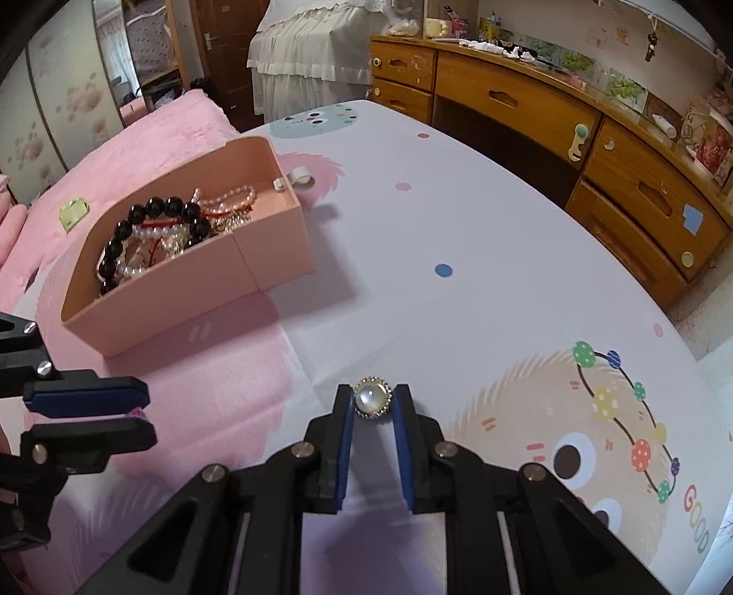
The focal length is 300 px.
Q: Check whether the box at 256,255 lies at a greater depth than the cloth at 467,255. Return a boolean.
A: false
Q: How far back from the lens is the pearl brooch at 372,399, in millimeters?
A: About 123 mm from the camera.
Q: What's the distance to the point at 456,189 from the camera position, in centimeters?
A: It's roughly 21.9 cm from the lens.
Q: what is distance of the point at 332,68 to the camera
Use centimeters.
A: That's 88.7 cm.
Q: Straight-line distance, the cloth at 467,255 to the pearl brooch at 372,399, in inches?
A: The distance is about 4.3 in.
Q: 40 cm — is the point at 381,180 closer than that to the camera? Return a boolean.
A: true
